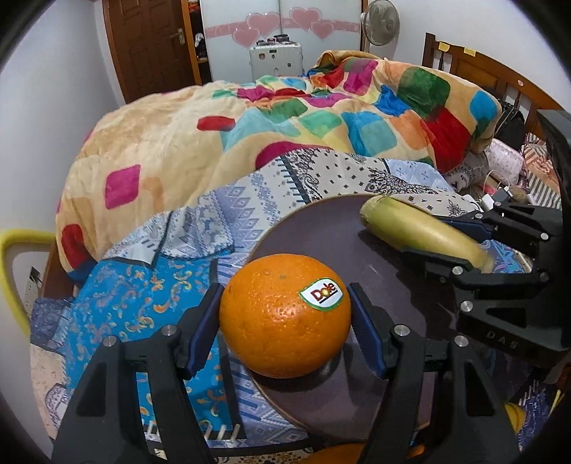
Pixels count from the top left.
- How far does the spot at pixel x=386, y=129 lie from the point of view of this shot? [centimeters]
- around 40.4 cm
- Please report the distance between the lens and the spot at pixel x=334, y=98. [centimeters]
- around 49.3 cm
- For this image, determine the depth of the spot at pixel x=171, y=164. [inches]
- around 13.2 in
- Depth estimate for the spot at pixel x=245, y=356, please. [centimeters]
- around 8.3 cm
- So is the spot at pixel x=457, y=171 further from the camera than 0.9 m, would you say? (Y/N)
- N
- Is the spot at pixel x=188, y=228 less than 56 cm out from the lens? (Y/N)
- Y
